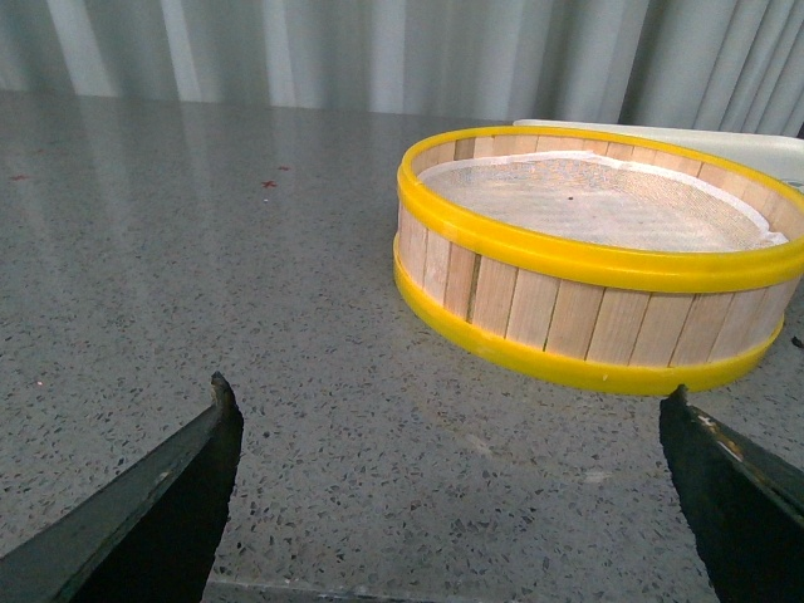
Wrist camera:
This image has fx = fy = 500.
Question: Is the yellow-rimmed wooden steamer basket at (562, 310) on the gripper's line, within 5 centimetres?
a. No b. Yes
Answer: a.

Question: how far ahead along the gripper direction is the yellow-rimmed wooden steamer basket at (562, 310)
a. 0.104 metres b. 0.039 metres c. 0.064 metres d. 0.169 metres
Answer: a.

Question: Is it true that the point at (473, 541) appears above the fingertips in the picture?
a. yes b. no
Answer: b.

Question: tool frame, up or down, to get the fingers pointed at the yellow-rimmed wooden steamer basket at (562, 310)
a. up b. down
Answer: b.

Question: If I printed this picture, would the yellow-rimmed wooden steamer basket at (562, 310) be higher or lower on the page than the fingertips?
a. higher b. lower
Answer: a.

